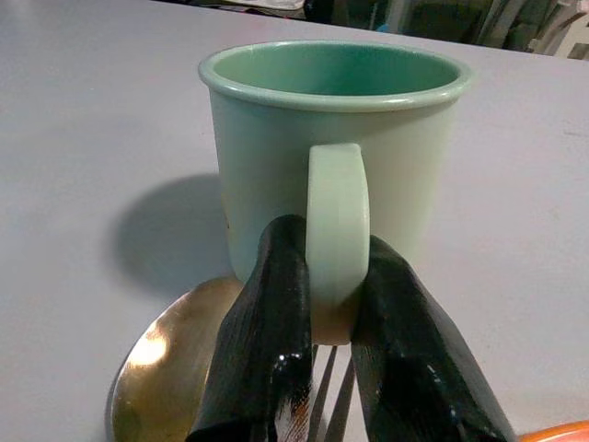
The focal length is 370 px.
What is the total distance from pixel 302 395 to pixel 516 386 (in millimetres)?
106

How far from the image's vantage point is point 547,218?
0.210 meters

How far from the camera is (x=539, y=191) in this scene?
0.232 metres

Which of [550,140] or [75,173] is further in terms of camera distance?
[550,140]

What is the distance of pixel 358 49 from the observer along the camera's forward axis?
167 mm

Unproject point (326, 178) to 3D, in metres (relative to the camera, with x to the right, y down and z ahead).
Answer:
(0.007, -0.008, 0.081)

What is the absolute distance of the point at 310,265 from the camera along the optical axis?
71 mm

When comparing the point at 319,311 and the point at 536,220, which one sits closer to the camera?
the point at 319,311

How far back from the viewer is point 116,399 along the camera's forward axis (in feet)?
0.378

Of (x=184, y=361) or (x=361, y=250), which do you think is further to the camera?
(x=184, y=361)

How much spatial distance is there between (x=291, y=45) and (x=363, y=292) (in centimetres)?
13.1

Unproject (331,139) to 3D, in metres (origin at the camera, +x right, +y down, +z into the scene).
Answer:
(0.010, -0.020, 0.099)

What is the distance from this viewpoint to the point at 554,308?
6.27 inches

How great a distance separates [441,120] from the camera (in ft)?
0.372

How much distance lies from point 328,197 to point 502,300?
0.409ft

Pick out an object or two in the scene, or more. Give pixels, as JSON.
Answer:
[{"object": "fork", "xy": [331, 411]}]

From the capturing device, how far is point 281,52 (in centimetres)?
16.6

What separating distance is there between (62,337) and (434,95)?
0.472ft
